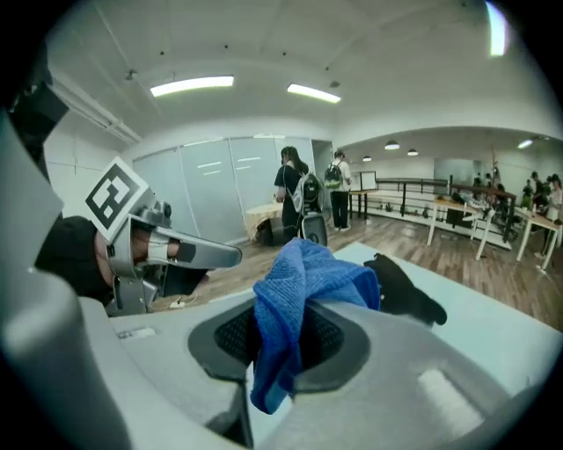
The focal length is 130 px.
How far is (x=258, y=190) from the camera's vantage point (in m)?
3.054

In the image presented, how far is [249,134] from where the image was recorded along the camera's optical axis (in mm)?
2640

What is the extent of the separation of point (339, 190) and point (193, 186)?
304.9 cm

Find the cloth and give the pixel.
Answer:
(303,282)

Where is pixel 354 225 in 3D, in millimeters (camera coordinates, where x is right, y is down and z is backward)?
(1675, -5, -2939)

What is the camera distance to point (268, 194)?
10.473 feet

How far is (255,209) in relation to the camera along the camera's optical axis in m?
2.566

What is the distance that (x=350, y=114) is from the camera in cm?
288.3

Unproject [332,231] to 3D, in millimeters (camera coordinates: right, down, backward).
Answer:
(1094, 132, -2836)

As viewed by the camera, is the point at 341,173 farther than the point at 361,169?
No

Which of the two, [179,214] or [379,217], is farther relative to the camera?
[379,217]

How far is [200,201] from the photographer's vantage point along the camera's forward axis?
8.339ft

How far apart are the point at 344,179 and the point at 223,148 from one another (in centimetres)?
264.1

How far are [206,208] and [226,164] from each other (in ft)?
3.455

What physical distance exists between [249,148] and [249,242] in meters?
2.183

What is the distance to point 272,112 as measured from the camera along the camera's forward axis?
8.805ft

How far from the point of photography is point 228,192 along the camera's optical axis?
2.765 meters

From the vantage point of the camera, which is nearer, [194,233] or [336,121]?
[194,233]
